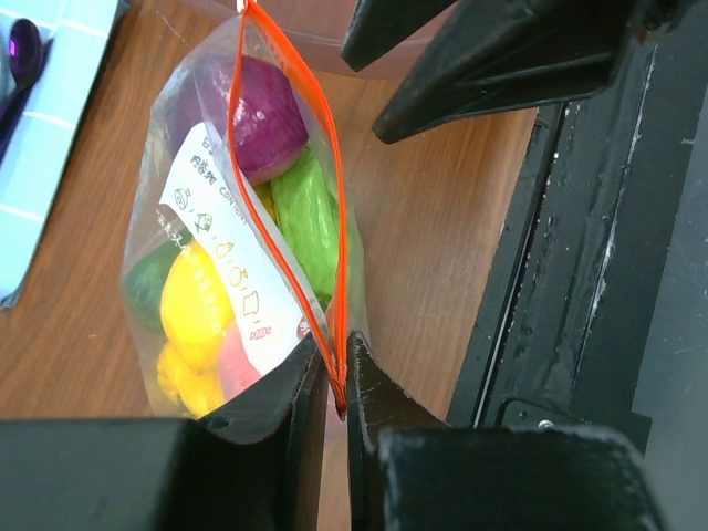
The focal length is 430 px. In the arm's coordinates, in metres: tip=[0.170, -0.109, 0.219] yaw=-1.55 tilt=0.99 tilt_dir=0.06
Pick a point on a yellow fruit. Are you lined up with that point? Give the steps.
Yellow fruit: at (195, 304)
Spot straight below the gripper: (359, 336)
Error right in the picture: about -0.076 m
Error up in the picture: about 0.016 m
Picture right, in the arm's axes = (cos(yaw), sin(yaw)) = (cos(-1.55), sin(-1.55)) = (0.021, -1.000)
Picture up, in the arm's axes = (-sin(yaw), cos(yaw)) = (1.000, 0.021)
Move = error right * picture right + error up * picture up = -0.076 * (0.021, -1.000) + 0.016 * (1.000, 0.021) = (0.014, 0.076) m
Goal = tip + move = (0.170, -0.109) + (0.014, 0.076) = (0.184, -0.033) m
Distance to move = sqrt(0.014^2 + 0.076^2) = 0.077 m
Lined up (within 0.02 m)? 0.077 >= 0.02, so no
